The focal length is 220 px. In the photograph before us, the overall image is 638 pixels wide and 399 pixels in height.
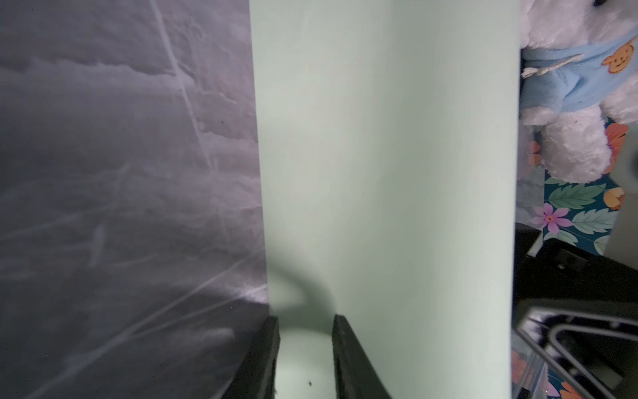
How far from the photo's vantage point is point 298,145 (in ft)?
0.280

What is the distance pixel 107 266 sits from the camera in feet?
0.202

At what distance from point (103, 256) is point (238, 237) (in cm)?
3.7

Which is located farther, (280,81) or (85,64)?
(280,81)

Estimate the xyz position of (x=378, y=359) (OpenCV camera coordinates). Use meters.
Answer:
(0.037, 0.078, 0.116)

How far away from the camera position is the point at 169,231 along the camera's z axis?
0.228 feet

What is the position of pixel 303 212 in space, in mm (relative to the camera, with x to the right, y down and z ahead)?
(-2, 5, 91)

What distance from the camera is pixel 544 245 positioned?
160 millimetres

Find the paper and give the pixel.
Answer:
(380, 173)

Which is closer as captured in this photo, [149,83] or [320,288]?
[149,83]

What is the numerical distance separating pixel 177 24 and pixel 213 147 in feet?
0.113

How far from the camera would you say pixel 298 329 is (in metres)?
0.096

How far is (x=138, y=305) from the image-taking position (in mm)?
66

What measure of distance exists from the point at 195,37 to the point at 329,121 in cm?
5.0

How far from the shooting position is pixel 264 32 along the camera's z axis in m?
0.078

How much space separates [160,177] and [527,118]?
42.7 centimetres

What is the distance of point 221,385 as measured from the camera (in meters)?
0.081
